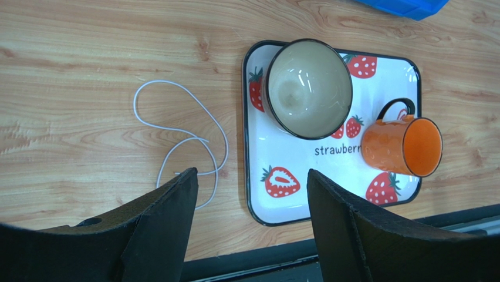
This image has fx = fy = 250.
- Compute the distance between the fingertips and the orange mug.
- Something like 29.9 centimeters.
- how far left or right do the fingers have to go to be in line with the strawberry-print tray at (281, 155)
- Roughly 4.2 centimeters right for the strawberry-print tray.
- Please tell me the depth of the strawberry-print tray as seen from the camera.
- The strawberry-print tray sits about 38.4 centimeters away.
